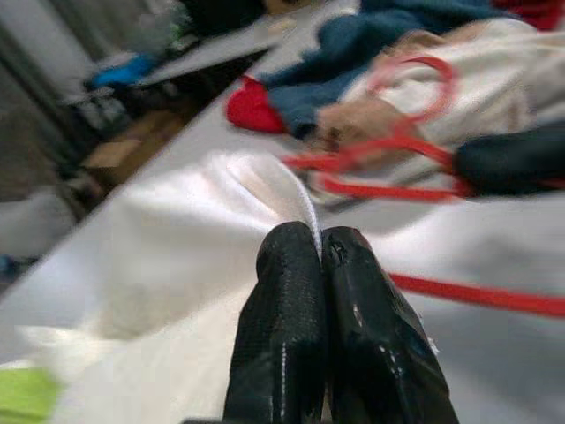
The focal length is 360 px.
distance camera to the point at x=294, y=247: 76 millimetres
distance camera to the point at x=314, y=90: 517 millimetres
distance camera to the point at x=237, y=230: 127 millimetres
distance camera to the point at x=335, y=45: 544 millimetres
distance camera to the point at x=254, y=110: 603 millimetres
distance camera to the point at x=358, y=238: 83 millimetres
